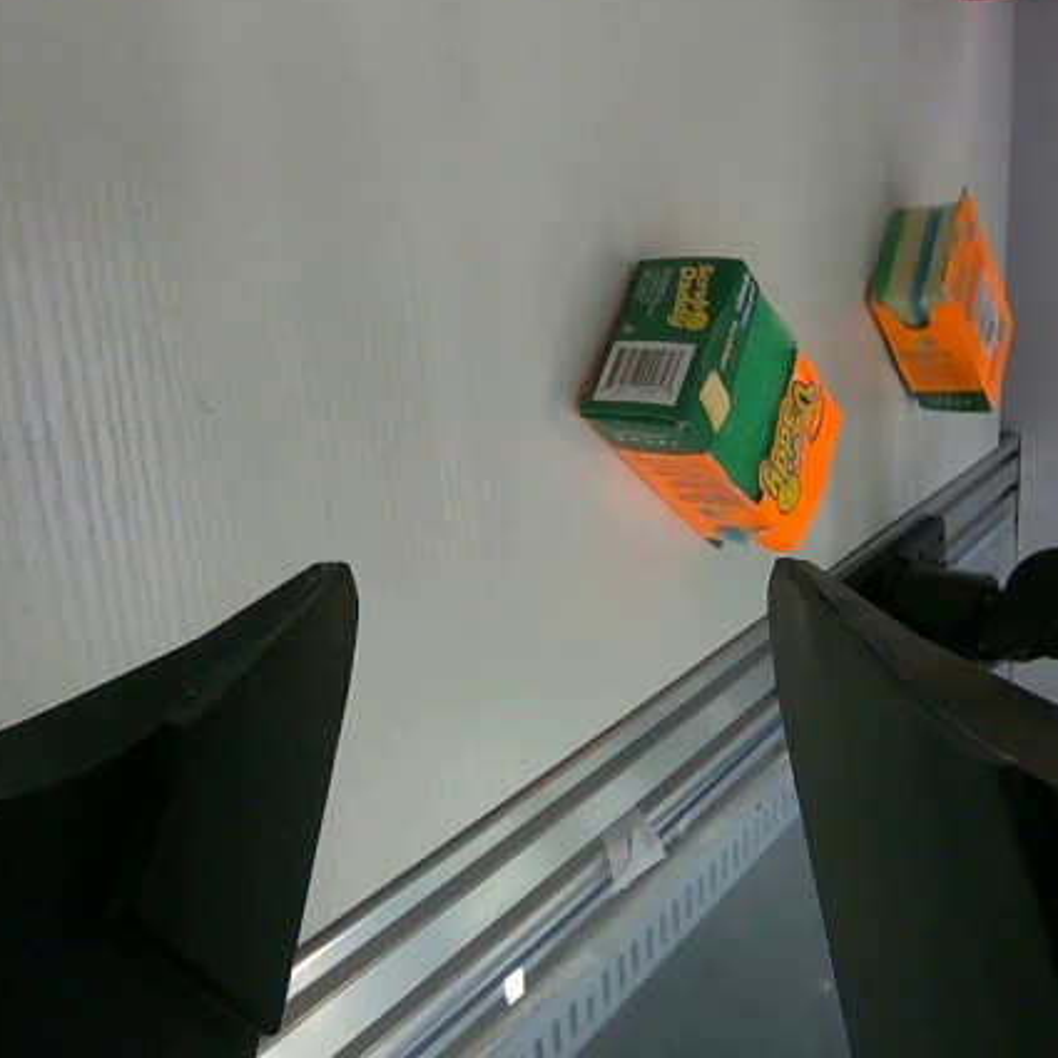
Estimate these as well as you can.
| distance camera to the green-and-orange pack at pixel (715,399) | 348 millimetres. |
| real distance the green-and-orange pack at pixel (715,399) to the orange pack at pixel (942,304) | 249 millimetres. |
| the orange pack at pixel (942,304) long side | 134 millimetres. |
